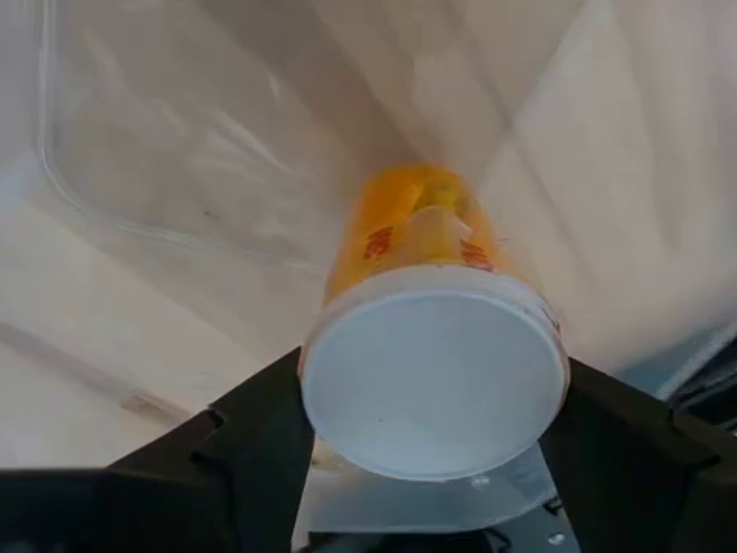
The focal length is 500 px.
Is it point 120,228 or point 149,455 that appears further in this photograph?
point 120,228

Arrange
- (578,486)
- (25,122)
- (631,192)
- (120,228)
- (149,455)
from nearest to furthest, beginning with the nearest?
(149,455), (578,486), (25,122), (120,228), (631,192)

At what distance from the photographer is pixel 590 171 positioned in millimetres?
166

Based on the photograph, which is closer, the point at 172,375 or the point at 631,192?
the point at 631,192

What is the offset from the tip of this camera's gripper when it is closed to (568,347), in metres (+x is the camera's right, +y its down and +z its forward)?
(0.076, 0.013, 0.112)

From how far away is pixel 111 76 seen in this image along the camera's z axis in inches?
5.01

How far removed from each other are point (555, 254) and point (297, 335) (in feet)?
0.336

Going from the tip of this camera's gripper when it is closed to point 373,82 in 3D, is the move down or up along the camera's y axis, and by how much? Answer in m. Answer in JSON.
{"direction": "up", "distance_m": 0.073}

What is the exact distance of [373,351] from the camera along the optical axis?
8.6 cm

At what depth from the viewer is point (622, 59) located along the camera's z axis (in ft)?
0.470

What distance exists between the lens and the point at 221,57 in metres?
0.128

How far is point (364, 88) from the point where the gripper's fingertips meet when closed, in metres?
0.078

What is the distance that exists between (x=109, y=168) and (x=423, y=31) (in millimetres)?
94

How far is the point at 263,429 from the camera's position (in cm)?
6.9

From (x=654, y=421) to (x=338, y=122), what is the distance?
110mm

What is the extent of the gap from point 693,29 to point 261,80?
12.3cm

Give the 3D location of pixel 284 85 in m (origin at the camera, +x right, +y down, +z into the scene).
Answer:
(-0.022, -0.051, 0.135)

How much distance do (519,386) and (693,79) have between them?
0.126 metres

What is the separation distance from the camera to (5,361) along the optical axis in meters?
0.180

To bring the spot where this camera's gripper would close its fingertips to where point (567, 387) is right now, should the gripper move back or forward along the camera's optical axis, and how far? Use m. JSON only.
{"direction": "back", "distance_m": 0.023}

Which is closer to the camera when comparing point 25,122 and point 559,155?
point 25,122

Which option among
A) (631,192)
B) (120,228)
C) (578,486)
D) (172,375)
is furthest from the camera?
(172,375)

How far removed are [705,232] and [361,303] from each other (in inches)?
6.78

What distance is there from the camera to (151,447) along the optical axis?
6.3cm

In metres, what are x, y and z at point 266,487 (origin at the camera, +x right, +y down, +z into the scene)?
(-0.014, 0.030, 0.071)

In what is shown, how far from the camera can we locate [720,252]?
19.9 centimetres

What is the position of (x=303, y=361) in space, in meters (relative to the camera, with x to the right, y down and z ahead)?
(-0.011, 0.015, 0.088)
